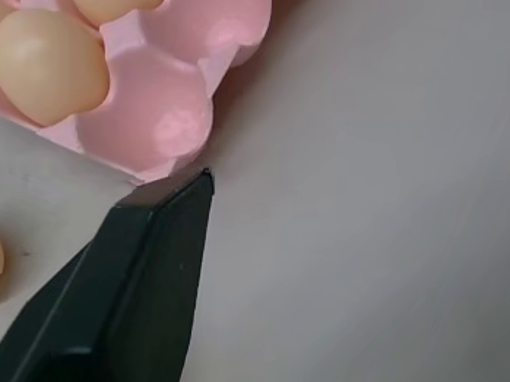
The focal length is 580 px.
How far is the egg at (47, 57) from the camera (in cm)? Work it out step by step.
Physical span ≈ 4.0 cm
Opposite edges: (29, 10), (69, 115)
Apparent span = √((69 - 29)² + (115 - 10)²) = 112 px
Depth = focal length × physical span / apparent span = 580 × 4.0 / 112 = 20.7 cm
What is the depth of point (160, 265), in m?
0.072
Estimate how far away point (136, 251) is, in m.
0.068
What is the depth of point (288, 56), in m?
0.233
